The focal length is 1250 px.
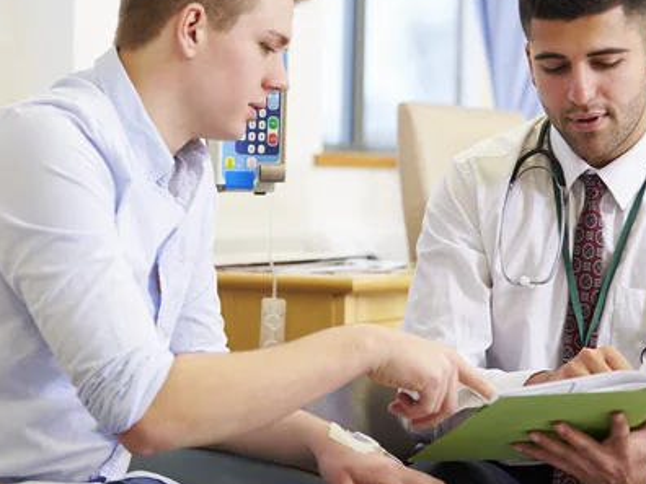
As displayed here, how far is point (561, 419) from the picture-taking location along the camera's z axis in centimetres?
140

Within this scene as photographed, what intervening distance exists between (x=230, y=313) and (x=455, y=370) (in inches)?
48.6

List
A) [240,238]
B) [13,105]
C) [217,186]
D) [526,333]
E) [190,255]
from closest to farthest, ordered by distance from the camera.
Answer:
[13,105] < [190,255] < [526,333] < [217,186] < [240,238]

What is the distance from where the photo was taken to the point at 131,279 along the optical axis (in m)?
1.19

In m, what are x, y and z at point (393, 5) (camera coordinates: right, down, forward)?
(0.23, -0.78, 4.09)

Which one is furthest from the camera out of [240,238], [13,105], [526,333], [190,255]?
[240,238]

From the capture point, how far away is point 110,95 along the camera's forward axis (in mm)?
1385

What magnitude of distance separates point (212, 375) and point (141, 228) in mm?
267

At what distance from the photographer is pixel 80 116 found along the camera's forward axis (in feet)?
4.20

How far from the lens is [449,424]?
5.62ft

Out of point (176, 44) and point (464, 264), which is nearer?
point (176, 44)

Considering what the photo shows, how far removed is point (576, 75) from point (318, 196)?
1711 mm

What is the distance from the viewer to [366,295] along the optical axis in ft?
7.93

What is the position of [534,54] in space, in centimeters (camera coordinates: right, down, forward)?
(32, -28, 187)

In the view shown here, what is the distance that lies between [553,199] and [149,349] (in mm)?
897

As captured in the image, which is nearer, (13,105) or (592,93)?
(13,105)

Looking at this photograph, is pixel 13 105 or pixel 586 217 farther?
pixel 586 217

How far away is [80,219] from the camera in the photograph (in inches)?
46.6

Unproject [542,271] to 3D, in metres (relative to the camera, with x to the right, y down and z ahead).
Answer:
(0.32, 0.04, 1.83)

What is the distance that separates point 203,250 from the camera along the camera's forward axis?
5.21ft

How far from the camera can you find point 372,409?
6.26 ft

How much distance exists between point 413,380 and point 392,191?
8.37 feet

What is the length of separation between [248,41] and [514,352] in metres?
0.69
